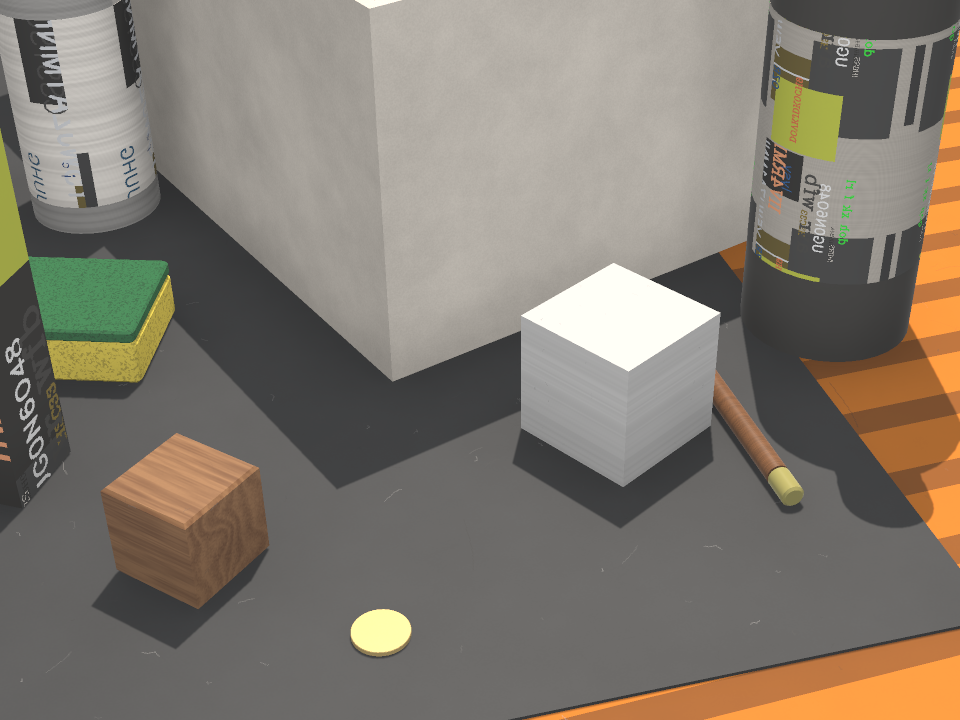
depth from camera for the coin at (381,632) 0.525 m
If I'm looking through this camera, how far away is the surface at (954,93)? 0.888 m
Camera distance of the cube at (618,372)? 0.564 m
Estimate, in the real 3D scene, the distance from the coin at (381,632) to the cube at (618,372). 0.131 m
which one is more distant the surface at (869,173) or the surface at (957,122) the surface at (957,122)
